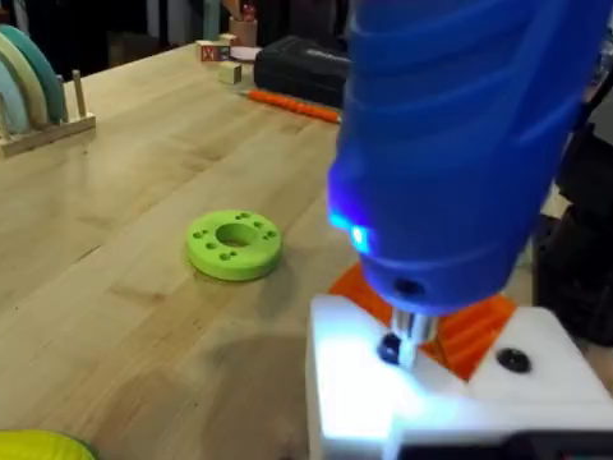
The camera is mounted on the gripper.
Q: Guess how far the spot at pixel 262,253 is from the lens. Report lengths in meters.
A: Approximately 0.414 meters.
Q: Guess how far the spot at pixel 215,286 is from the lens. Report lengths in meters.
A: Approximately 0.398 meters.
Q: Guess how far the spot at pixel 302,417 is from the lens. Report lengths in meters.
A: Approximately 0.312 meters.
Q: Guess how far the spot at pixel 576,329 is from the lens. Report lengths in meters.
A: Approximately 0.417 meters.
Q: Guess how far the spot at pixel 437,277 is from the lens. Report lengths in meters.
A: Approximately 0.098 meters.
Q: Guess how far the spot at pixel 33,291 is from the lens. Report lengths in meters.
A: Approximately 0.361 meters.
